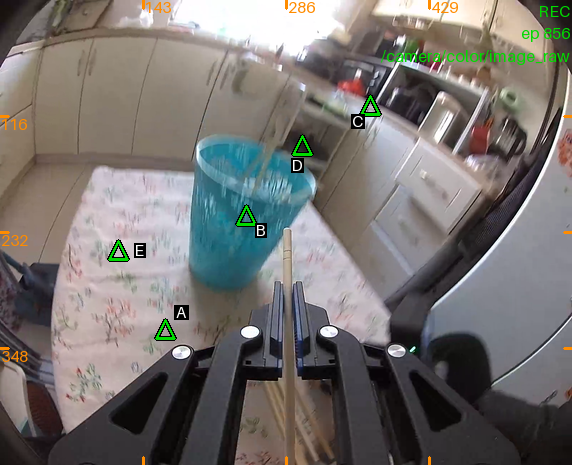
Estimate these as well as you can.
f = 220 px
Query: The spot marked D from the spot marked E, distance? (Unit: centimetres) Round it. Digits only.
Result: 115
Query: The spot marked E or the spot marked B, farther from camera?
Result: spot marked E
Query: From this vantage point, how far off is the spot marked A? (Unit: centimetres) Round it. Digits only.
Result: 20
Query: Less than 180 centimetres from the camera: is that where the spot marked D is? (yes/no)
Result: Yes
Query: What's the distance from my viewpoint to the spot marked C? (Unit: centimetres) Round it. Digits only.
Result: 100
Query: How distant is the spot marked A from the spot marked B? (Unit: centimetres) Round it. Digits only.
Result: 15
